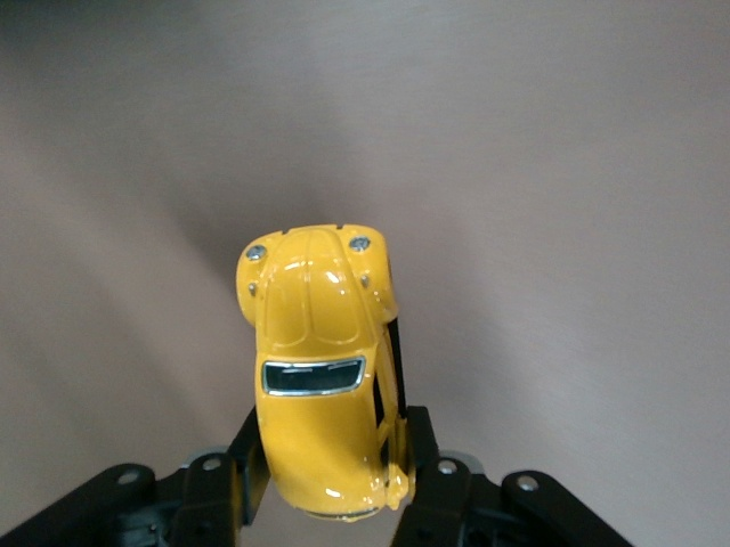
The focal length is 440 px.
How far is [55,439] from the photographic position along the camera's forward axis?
0.241 metres

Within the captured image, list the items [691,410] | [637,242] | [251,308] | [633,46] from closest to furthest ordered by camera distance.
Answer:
[251,308] → [633,46] → [637,242] → [691,410]

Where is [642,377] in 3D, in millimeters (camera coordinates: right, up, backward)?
(137, -50, -220)

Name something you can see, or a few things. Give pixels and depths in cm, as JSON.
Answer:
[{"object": "car", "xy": [319, 365], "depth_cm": 12.3}]

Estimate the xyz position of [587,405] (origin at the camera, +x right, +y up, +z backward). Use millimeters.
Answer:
(113, -65, -225)

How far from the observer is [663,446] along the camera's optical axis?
0.232m

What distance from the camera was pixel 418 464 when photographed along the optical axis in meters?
0.121

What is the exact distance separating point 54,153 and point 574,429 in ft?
0.926

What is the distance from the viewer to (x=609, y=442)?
232mm

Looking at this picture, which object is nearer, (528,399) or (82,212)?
(82,212)

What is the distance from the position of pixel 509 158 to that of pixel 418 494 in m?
0.142

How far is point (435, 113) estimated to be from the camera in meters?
0.183

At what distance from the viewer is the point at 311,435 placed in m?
0.124

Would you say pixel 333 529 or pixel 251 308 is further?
pixel 333 529

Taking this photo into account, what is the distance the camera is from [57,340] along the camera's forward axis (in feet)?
0.726

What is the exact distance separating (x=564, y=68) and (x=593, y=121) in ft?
0.082

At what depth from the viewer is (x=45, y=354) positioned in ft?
0.736

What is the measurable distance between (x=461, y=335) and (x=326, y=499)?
4.28 inches
